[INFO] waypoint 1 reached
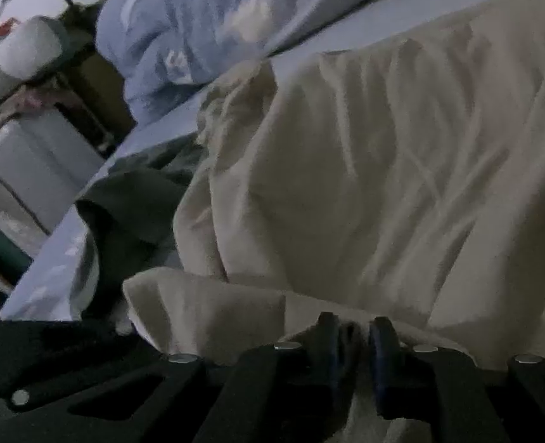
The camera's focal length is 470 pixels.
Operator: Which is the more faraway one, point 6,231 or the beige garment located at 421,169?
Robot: point 6,231
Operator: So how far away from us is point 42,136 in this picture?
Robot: approximately 133.2 centimeters
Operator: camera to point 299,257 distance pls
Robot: approximately 24.1 centimeters
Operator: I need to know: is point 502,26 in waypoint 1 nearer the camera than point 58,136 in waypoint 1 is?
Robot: yep
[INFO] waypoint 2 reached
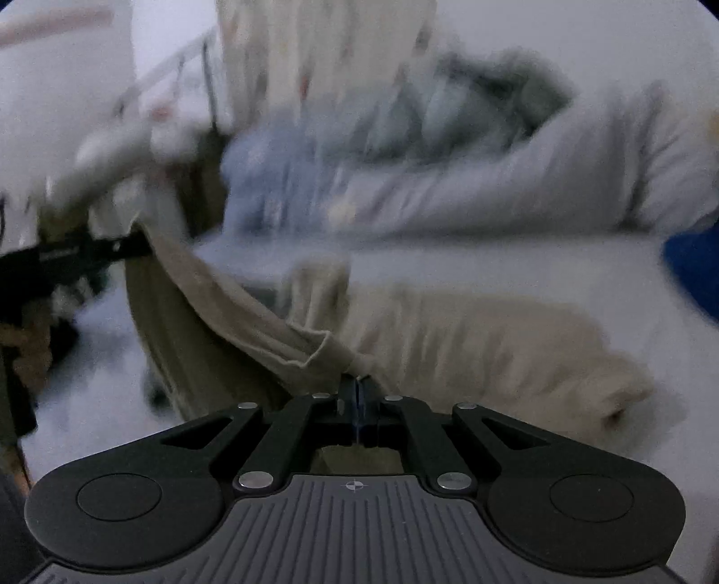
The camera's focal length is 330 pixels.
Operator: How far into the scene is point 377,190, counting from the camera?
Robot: approximately 70.9 centimeters
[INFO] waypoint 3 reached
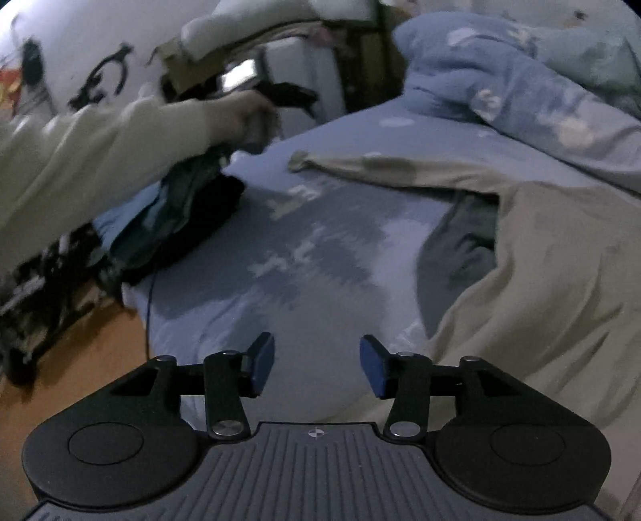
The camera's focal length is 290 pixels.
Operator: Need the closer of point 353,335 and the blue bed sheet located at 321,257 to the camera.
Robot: point 353,335
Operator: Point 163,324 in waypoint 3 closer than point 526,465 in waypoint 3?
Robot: nope
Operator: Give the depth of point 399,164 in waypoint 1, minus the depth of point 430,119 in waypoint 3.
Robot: -35.7 centimeters
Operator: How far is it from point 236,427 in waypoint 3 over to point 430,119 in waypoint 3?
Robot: approximately 75.2 centimeters
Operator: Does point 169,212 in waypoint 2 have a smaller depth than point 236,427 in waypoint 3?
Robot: nope
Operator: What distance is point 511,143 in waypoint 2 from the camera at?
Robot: approximately 59.2 centimeters
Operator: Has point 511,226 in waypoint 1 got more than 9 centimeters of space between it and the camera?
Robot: yep
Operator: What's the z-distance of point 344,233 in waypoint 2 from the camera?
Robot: approximately 73.8 centimeters
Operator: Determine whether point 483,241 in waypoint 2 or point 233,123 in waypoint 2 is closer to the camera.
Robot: point 483,241 in waypoint 2
